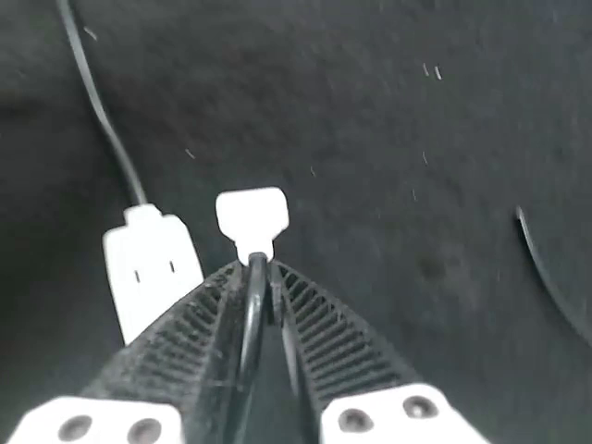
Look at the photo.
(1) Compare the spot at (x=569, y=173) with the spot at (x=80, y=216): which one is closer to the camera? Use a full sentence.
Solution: Of the spot at (x=569, y=173) and the spot at (x=80, y=216), the one in front from the camera's view is the spot at (x=80, y=216).
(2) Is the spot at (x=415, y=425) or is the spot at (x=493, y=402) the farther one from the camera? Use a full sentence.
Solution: Given the spot at (x=415, y=425) and the spot at (x=493, y=402), the farther one from the lens is the spot at (x=493, y=402).
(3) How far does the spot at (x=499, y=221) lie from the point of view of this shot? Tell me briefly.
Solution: The spot at (x=499, y=221) sits 7.9 in from the camera.
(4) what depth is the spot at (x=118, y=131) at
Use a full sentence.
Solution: Relative to the camera, the spot at (x=118, y=131) sits at a depth of 6.8 in.
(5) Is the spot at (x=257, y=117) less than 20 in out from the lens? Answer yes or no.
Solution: Yes.
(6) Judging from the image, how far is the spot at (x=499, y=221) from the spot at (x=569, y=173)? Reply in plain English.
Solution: Straight-line distance, the spot at (x=499, y=221) to the spot at (x=569, y=173): 2.0 in.
